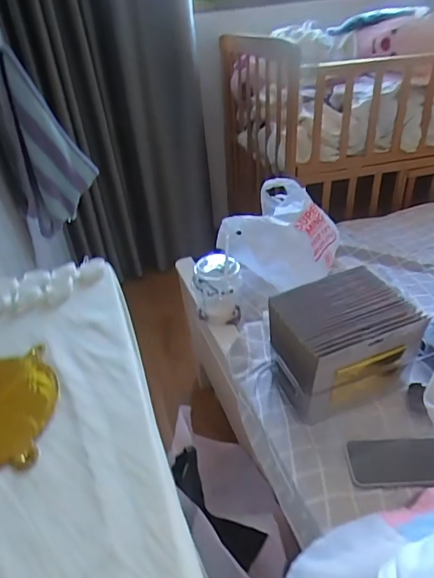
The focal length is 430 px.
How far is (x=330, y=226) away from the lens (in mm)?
1003

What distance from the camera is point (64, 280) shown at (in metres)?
0.46

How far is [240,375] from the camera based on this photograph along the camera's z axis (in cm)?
79.5

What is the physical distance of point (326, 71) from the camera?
51.11 inches

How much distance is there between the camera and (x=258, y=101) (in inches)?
59.13

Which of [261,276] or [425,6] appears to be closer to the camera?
[261,276]

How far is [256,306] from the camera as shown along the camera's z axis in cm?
96.0

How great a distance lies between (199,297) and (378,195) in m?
0.94

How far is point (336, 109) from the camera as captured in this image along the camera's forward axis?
1.34 m

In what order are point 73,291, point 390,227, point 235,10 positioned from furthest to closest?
1. point 235,10
2. point 390,227
3. point 73,291

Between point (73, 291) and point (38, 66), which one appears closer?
point (73, 291)

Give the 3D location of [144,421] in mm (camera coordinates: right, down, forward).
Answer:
(-51, 94, 305)

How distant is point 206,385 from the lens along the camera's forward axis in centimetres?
130.3

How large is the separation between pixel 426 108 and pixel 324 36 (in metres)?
0.40

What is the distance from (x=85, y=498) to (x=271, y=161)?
4.290ft

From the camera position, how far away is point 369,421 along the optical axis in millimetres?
694

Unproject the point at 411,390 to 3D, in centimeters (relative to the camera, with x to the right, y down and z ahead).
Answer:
(31.9, 16.6, 70.7)

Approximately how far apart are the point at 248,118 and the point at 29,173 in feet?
3.42

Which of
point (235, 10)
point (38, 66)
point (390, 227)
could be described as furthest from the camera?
point (235, 10)

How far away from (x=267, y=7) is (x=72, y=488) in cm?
185.6

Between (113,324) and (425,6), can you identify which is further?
(425,6)

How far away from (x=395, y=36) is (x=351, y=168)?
0.49m

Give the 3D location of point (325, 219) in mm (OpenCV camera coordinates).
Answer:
(248, -160, 990)
